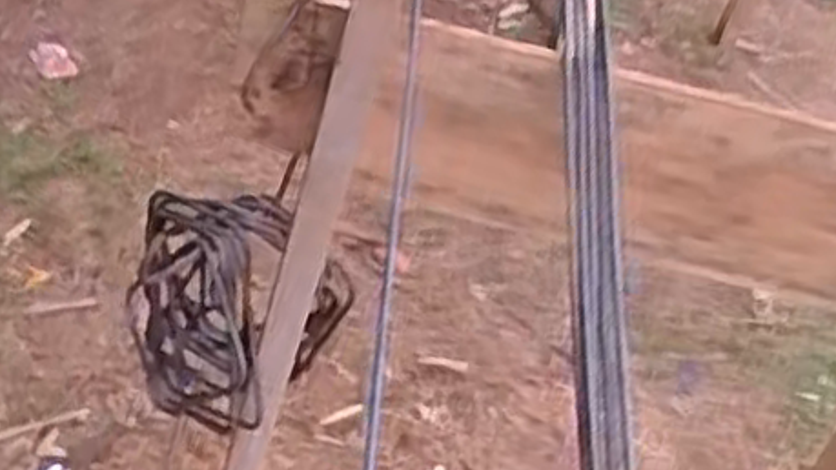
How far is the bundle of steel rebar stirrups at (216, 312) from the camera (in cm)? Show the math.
Edge pixels: (247, 192), (247, 429)
True size ≈ 22.5 cm
Apparent size = 429 - 192 = 237 px
Focal length ≈ 1260 px
Distance = focal length · true size / apparent size = 1260 · 22.5 / 237 = 119.6 cm
